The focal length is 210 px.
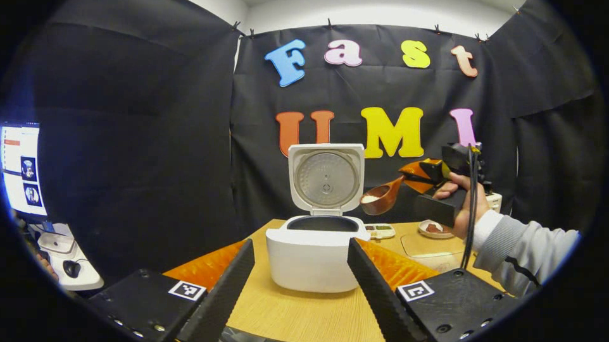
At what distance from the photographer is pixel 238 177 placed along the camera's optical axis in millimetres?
1070

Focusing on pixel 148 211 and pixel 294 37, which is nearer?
pixel 148 211

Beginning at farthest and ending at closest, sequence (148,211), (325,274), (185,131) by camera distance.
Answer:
1. (185,131)
2. (148,211)
3. (325,274)

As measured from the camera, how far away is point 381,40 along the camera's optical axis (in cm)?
91.9

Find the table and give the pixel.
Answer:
[310, 318]

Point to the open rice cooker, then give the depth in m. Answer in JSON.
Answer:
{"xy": [316, 243], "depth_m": 0.355}

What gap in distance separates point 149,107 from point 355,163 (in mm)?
824

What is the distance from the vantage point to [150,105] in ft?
1.996

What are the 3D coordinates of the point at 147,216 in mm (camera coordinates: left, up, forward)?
(637, -229, 624)

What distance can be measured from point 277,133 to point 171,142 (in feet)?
1.767

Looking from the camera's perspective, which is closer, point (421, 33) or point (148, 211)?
point (148, 211)

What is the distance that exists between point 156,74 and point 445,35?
170.4 cm

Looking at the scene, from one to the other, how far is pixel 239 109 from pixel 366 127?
702 millimetres

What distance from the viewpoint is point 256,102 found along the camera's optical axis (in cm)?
103.8

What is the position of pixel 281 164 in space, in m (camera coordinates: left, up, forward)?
(0.119, 0.036, 1.032)

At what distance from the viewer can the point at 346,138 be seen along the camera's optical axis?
3.248ft

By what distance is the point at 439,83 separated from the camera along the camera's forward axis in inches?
34.17

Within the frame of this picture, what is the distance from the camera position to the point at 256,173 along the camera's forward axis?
1.056 metres

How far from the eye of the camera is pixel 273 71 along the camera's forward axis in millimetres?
1035
